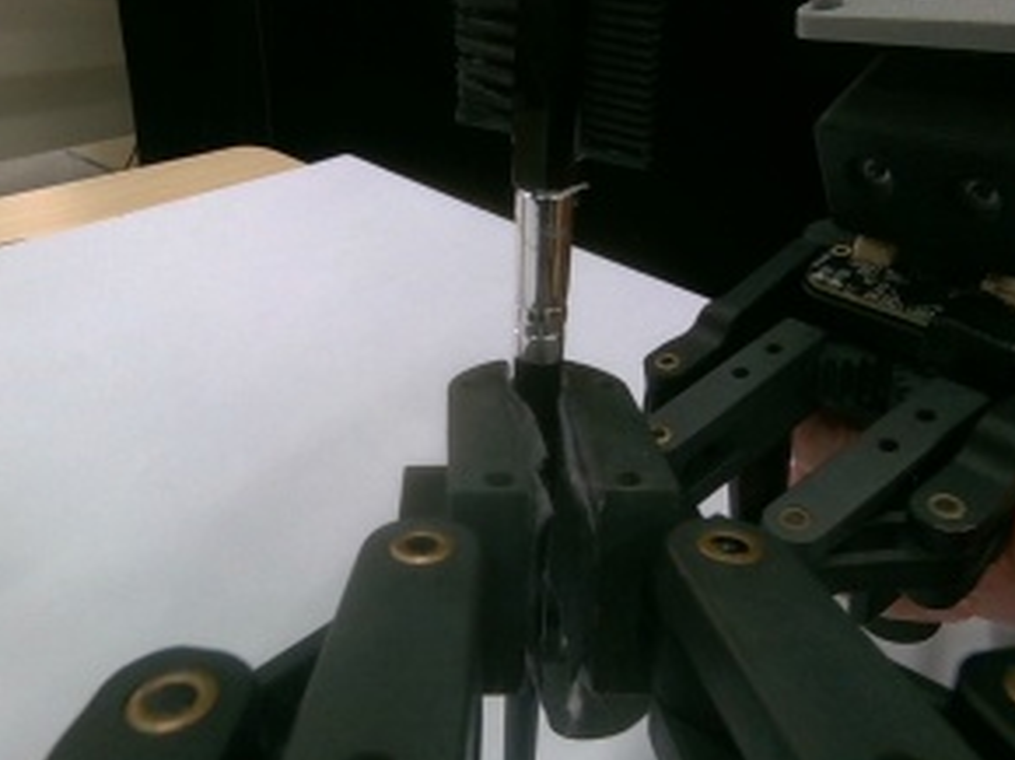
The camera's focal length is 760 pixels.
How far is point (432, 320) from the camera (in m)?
0.40
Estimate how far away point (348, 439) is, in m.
0.31
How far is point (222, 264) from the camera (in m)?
0.41
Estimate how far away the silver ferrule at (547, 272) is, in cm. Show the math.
Real size ≈ 2.0 cm
Edges: (547, 194), (547, 362)
Size in pixels = 362 - 194 = 168 px
Distance = focal length * real size / size in pixels = 760 * 2.0 / 168 = 9.0 cm
